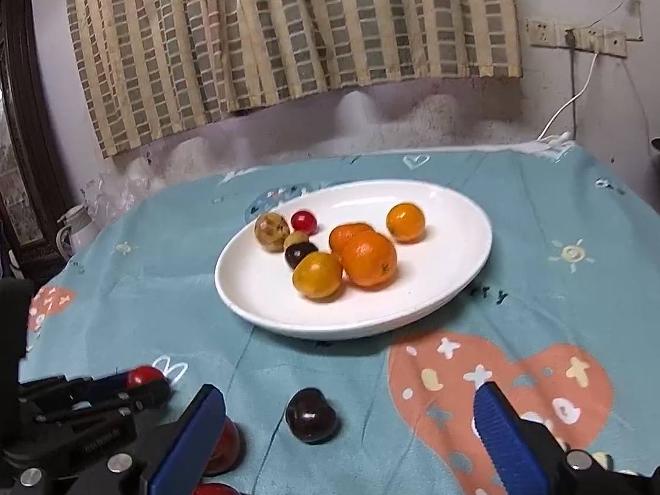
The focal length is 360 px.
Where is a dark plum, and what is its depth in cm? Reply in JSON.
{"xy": [310, 415], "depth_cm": 19.4}
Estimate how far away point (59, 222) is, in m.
0.820
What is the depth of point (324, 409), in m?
0.197
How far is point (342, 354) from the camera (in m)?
0.252
